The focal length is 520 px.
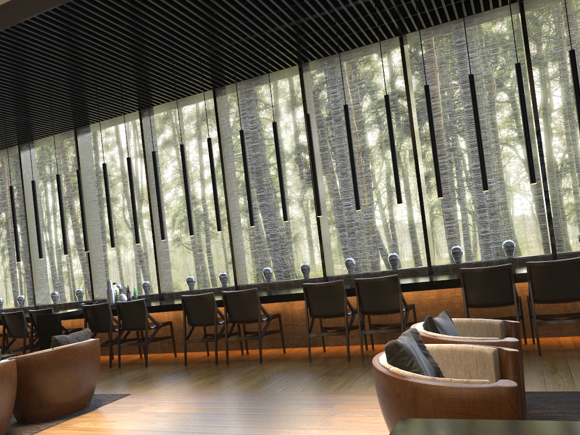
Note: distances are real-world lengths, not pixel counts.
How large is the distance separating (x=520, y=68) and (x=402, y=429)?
488 cm

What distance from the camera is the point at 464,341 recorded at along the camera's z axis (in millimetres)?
2645

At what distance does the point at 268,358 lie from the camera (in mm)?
5866

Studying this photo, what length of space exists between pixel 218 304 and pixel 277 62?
3.57 m

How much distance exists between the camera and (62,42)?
20.4 ft

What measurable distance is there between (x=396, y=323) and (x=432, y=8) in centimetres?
397

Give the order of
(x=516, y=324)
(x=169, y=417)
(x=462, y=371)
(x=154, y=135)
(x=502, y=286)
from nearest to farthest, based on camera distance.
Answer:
1. (x=462, y=371)
2. (x=516, y=324)
3. (x=169, y=417)
4. (x=502, y=286)
5. (x=154, y=135)

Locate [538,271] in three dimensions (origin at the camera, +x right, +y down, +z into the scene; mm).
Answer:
(2204, 484, 4571)

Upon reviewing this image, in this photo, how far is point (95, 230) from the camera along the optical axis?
957 centimetres

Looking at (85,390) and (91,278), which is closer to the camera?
(85,390)

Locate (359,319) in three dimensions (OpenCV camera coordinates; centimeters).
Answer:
(71, 104, 520)

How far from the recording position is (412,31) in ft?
23.2

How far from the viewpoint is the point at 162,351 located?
7.17m

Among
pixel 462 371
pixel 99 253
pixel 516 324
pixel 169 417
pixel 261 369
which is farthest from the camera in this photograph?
pixel 99 253

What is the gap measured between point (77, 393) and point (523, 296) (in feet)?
14.4

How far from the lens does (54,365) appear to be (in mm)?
4139

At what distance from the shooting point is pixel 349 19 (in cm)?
665

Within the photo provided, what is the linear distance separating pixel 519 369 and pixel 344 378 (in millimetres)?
2287

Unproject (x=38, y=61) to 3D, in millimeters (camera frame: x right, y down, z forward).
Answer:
(-3171, -1966, 6632)

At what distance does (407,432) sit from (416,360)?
628mm

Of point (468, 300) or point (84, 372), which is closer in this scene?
point (84, 372)

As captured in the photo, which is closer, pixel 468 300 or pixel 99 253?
pixel 468 300

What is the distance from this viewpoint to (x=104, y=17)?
573 cm
